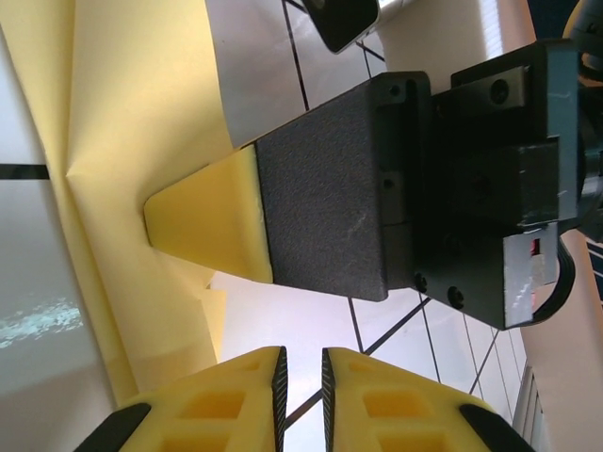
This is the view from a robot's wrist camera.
Tell me the sideways distance I'd have to cover to line up with the paper at (118,74).
51 millimeters to the left

How far forward of the tool tip is the paper at (118,74), along the tool axis?
39 millimeters

In the wrist cam, what up/down offset separates the end effector's pointing axis from the paper at (118,74)?
65 millimeters up

